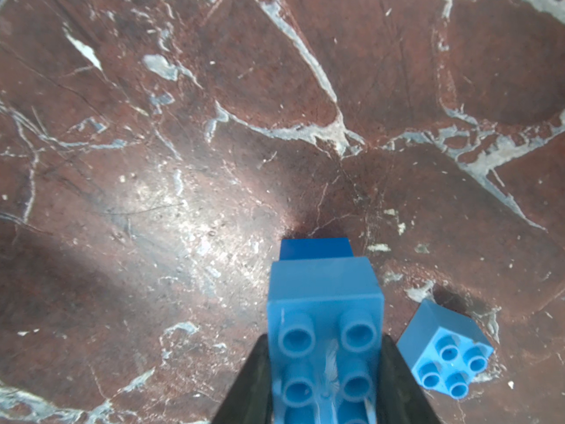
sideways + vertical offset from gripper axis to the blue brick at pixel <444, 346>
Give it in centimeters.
right 5.6 cm; down 3.7 cm
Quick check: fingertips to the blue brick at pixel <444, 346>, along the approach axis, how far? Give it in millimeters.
about 28 mm
